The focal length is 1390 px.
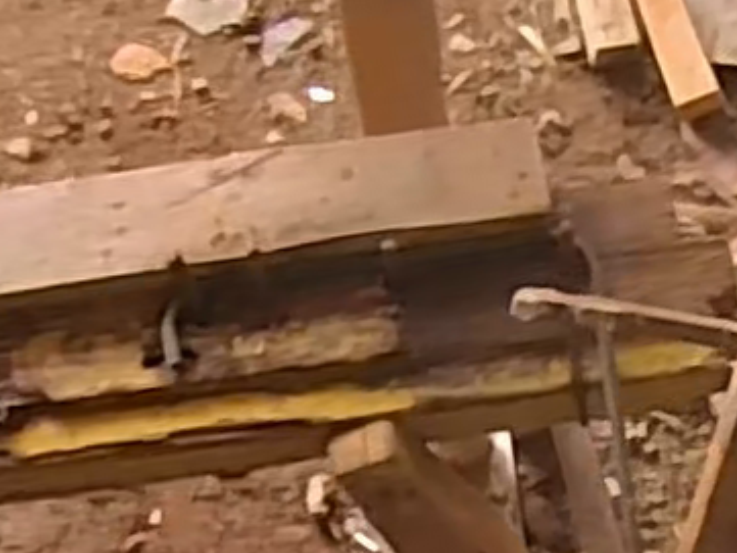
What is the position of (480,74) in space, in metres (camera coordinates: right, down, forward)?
(0.139, -0.250, 1.710)

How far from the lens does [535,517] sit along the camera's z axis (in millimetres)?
1432

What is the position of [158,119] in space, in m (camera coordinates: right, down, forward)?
(-0.258, -0.194, 1.752)

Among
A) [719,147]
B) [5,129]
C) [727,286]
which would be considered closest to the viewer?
[727,286]

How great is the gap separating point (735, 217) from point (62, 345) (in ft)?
3.29

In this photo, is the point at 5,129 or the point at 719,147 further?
the point at 5,129

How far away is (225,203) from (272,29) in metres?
1.14

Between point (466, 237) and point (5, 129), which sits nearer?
point (466, 237)

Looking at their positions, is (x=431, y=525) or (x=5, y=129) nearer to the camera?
(x=431, y=525)

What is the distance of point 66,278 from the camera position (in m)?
0.71

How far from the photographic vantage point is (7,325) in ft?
2.31

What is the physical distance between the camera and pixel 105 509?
4.890ft

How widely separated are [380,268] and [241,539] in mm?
850

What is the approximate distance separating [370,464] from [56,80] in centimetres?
125.5

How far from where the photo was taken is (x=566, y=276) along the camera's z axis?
0.68 meters

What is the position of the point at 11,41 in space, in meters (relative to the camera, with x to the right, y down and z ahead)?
(-0.457, -0.303, 1.847)

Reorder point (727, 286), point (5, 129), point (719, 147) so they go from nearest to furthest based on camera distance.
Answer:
point (727, 286) → point (719, 147) → point (5, 129)

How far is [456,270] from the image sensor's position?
26.67 inches

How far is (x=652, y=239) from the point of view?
0.69 meters

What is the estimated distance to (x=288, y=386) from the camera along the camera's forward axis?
2.253 feet

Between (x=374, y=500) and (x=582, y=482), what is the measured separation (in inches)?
19.29

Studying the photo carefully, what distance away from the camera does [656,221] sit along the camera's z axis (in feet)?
2.28

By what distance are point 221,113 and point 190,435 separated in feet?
3.62
